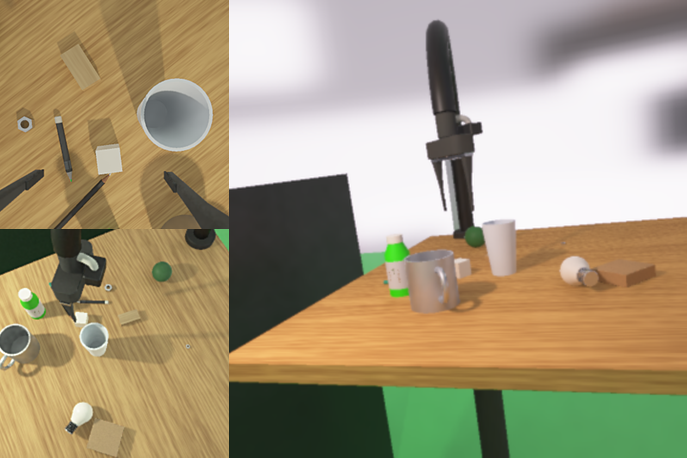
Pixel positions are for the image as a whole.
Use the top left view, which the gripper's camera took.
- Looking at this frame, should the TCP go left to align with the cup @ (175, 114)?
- no
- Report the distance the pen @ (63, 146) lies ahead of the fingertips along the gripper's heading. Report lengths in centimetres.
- about 11.7 centimetres
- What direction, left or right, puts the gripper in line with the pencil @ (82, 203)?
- left
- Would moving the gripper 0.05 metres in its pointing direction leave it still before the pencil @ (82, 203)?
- yes
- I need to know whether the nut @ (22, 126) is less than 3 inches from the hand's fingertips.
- no
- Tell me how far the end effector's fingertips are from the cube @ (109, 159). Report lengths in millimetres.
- about 98 millimetres
